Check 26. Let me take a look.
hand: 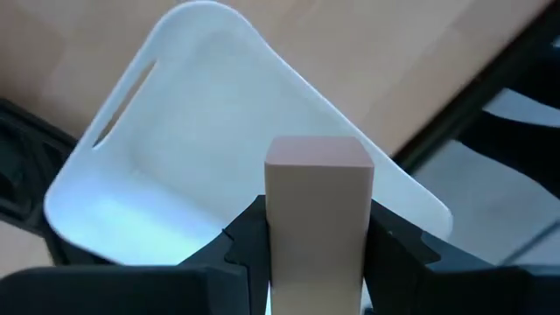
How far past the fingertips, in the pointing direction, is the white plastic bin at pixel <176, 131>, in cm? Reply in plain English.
I'd say 10.4 cm.

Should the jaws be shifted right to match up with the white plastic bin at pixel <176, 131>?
Nope.

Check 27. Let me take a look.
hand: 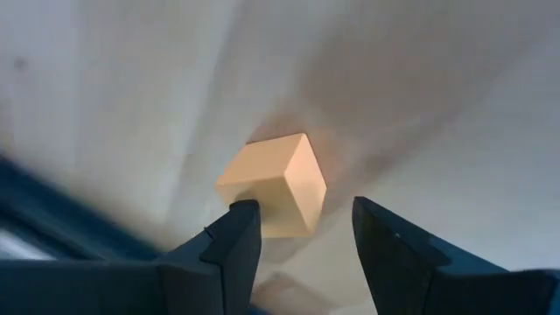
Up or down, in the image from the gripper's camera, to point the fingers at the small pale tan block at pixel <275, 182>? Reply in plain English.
Go up.

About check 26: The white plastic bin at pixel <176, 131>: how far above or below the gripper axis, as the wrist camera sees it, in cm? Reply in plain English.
Around 0.5 cm up, I think.

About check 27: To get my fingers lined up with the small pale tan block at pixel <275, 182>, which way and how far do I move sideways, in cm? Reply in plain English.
1.2 cm left, roughly.

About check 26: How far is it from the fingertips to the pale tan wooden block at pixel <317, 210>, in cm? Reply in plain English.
I estimate 3.2 cm.

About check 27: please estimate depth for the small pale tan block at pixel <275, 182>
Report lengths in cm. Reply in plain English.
9.1 cm.

